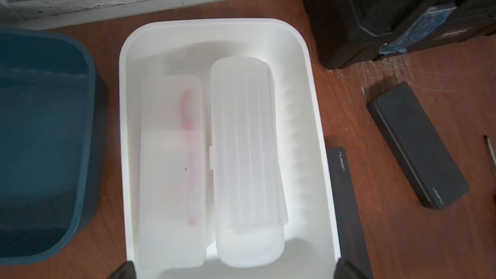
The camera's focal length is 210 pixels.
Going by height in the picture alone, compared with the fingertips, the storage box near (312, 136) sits higher.
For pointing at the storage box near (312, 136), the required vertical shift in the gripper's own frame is down.
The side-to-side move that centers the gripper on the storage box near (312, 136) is 4.0 inches right.
